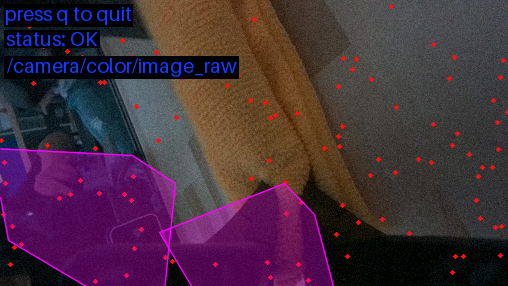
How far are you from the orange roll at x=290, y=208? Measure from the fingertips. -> 0.02 metres
